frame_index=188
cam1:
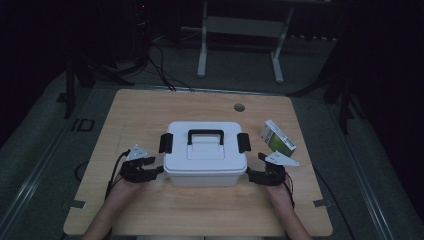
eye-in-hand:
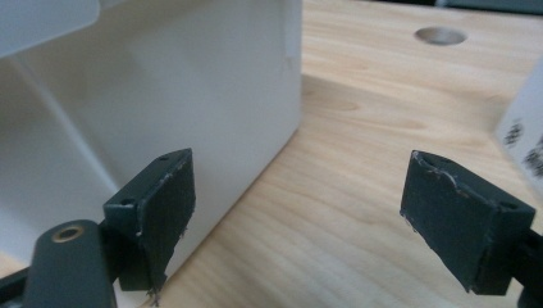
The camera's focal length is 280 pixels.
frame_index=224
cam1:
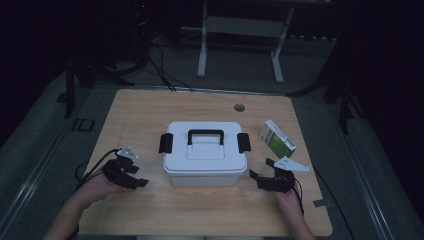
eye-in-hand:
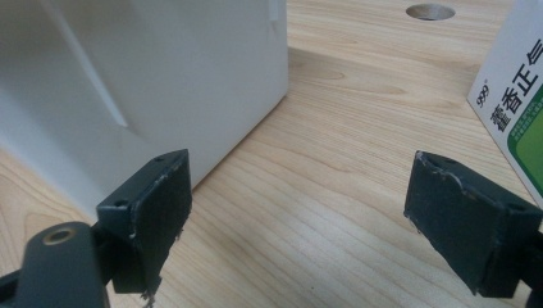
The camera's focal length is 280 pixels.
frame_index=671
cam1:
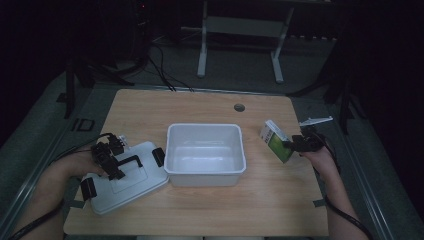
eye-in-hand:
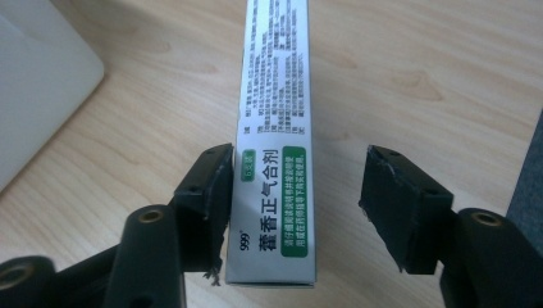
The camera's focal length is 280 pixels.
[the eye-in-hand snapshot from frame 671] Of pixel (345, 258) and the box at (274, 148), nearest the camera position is the box at (274, 148).
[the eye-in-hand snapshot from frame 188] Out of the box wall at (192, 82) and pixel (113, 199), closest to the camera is pixel (113, 199).
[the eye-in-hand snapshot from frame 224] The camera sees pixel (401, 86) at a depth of 219 mm.
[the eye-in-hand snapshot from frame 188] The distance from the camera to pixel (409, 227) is 145 mm.
